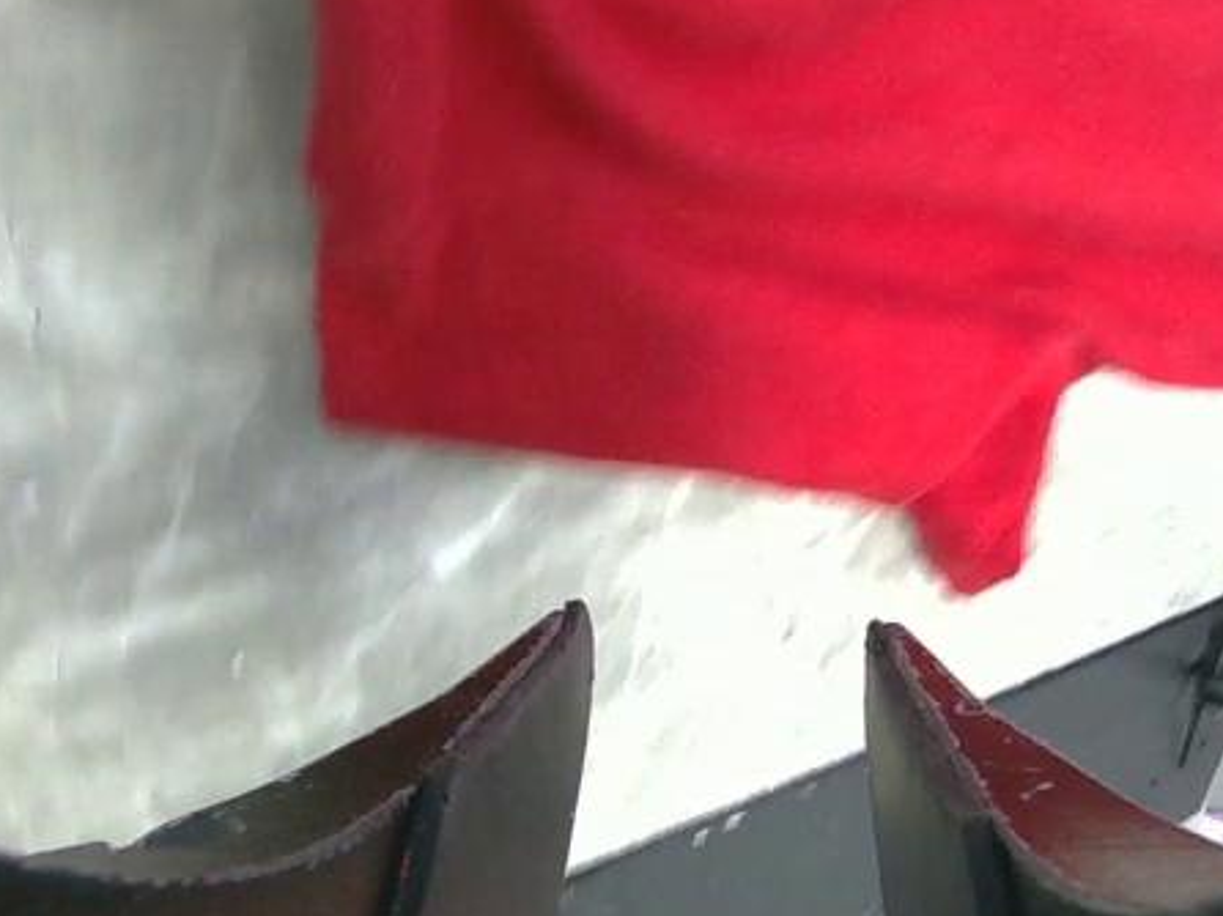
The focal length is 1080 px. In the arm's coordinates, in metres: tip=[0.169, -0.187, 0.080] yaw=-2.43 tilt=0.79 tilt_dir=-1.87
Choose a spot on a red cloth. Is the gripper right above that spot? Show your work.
Red cloth: at (763, 163)
Spot straight below the gripper: (482, 461)
Error right in the image: about 0.052 m
Error up in the image: about 0.050 m
Image right, in the arm's axes = (cos(yaw), sin(yaw)) = (cos(-2.43), sin(-2.43)) = (-0.757, -0.653)
Image up, in the arm's axes = (-sin(yaw), cos(yaw)) = (0.653, -0.757)
Move = error right * image right + error up * image up = 0.052 * (-0.757, -0.653) + 0.050 * (0.653, -0.757) = (-0.007, -0.072) m
Target = tip + move = (0.169, -0.187) + (-0.007, -0.072) = (0.162, -0.259) m
Length of the move = sqrt((-0.007)^2 + (-0.072)^2) = 0.072 m
Lined up (within 0.02 m)? 0.072 >= 0.02, so no
